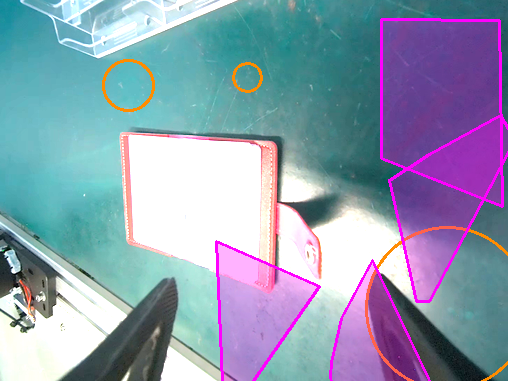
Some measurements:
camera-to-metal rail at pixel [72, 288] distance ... 31.6 cm
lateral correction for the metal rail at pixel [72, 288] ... Left
